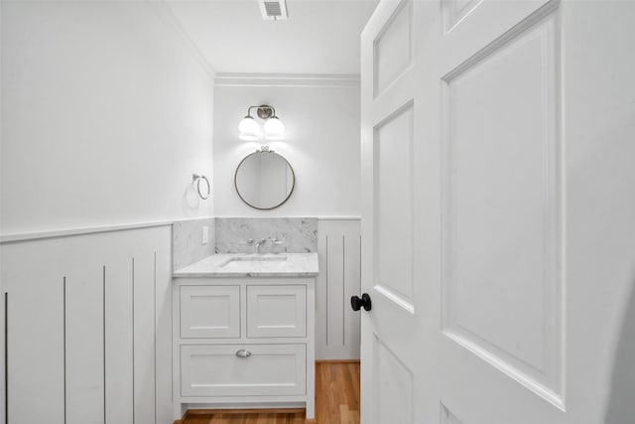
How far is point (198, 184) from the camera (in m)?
2.115
